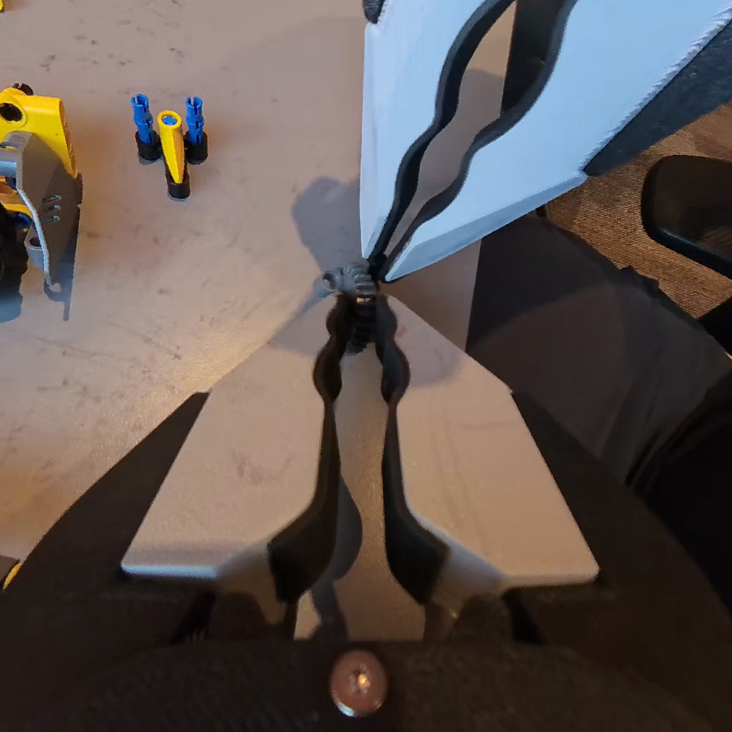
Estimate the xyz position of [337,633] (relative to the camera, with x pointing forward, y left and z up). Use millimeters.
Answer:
(142, 9, -76)

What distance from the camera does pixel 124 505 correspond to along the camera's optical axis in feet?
0.24

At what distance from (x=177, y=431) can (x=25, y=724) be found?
43 mm

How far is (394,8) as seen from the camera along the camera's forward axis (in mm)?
103

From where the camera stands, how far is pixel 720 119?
148.1cm

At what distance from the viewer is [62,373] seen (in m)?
0.14

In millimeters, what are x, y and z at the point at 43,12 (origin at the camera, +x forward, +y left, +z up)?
(171, 120, 131)

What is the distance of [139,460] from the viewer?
8.1 centimetres

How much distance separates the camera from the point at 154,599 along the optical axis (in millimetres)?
62

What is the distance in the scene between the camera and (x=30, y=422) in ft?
0.44

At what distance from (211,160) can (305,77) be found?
0.198 ft

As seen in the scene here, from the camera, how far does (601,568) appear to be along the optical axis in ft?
0.22

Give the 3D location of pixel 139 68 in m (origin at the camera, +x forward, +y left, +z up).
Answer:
(0.176, 0.086, 0.113)

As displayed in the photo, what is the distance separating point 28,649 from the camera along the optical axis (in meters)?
0.06
